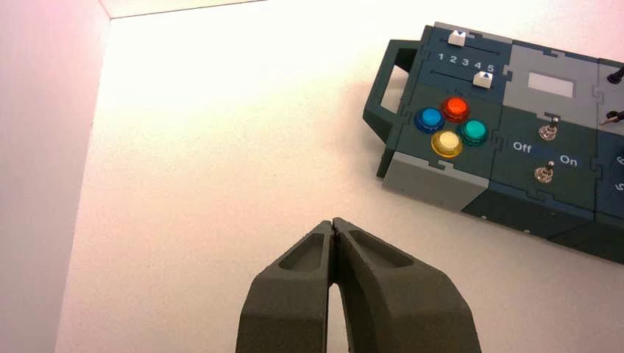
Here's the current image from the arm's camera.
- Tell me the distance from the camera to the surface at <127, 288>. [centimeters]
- About 37.2 centimetres.
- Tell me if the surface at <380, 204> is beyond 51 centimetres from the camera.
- No
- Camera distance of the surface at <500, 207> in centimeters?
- Its depth is about 34.1 centimetres.
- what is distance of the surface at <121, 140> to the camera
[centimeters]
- The depth is 45.7 centimetres.
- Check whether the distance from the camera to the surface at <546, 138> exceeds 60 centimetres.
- No
